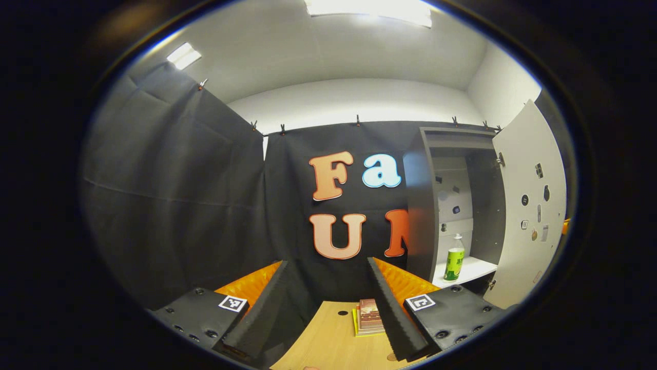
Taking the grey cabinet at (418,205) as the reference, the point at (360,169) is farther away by 410mm.
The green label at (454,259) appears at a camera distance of 391mm.
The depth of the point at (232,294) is 76mm.
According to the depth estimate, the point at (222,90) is 1950mm from the camera.
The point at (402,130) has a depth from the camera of 1004mm.
